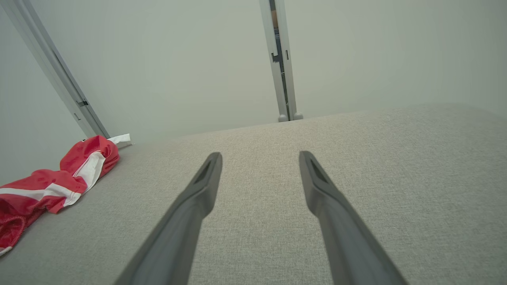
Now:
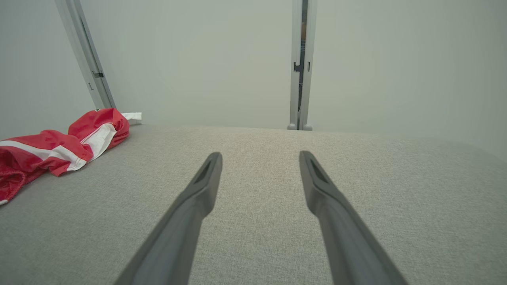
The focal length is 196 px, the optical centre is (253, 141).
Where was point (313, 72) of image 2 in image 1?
[292, 59]
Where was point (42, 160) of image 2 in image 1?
[38, 200]
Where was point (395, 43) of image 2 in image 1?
[368, 14]
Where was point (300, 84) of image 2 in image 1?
[282, 73]
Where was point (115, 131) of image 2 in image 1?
[103, 158]
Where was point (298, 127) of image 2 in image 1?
[288, 117]
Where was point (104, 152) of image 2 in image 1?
[97, 181]
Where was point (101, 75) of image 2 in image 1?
[85, 103]
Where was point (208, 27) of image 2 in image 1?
[180, 35]
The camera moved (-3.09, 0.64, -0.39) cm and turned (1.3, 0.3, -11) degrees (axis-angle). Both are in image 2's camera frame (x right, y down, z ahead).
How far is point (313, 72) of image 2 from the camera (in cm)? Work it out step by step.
Same point in image 1: (292, 59)
Lens distortion: small
Without the rotation = (292, 59) rotated by (-1.3, -0.3, 11) degrees = (305, 73)
Parallax in x = 305 - 313 = -8 px, too small to triangulate
Estimated depth: about 77.7 cm
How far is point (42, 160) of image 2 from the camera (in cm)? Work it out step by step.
Same point in image 1: (38, 200)
Lens distortion: too large to triangulate
Estimated depth: about 37.5 cm
